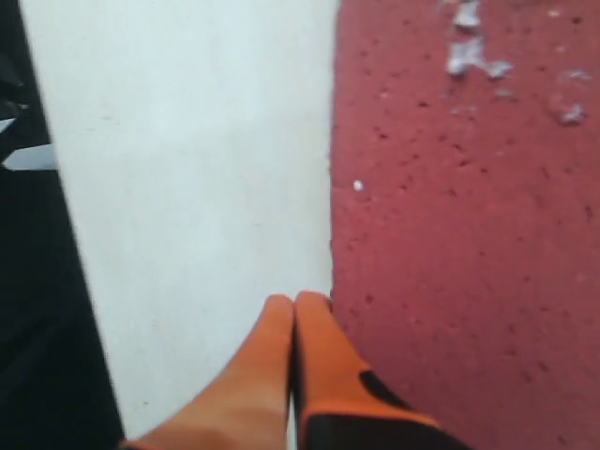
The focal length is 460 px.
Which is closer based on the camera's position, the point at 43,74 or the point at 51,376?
the point at 43,74

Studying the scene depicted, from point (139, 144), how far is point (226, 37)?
0.050 meters

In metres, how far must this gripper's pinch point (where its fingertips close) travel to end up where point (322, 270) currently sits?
0.041

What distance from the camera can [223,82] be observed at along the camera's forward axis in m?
0.159

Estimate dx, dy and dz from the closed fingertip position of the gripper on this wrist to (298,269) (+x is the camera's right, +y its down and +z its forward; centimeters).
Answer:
(0.1, -0.9, 4.2)

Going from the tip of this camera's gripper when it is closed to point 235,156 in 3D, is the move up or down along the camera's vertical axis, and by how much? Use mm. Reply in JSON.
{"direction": "up", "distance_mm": 49}

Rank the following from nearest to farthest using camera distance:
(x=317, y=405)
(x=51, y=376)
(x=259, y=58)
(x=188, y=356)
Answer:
(x=317, y=405), (x=259, y=58), (x=188, y=356), (x=51, y=376)

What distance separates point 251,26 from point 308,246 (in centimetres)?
7.6

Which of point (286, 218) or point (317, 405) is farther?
point (286, 218)

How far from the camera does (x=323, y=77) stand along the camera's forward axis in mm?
150

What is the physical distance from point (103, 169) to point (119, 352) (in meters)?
0.072

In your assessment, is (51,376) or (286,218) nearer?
(286,218)

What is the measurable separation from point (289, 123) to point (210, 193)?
3.8 centimetres

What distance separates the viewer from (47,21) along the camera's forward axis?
0.560 ft

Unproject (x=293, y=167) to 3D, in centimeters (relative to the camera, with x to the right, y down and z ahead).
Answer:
(-0.2, -1.3, 15.7)

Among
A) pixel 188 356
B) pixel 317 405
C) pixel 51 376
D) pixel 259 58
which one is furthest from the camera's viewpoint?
pixel 51 376

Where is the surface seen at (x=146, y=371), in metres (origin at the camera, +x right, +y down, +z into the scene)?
(-0.059, 0.065, 0.181)

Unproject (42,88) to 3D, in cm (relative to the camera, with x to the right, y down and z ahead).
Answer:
(-9.6, -4.4, 17.5)

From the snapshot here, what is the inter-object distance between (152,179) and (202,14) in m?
0.060

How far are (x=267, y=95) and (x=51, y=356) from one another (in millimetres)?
230

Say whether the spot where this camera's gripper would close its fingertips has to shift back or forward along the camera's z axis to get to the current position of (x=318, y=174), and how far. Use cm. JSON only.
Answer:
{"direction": "forward", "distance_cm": 3.5}

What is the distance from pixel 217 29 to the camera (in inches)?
6.16

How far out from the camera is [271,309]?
0.342ft

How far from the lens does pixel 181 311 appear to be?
17.4cm

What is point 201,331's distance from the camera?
0.173 metres

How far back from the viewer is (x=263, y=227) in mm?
162

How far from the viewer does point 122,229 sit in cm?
17.5
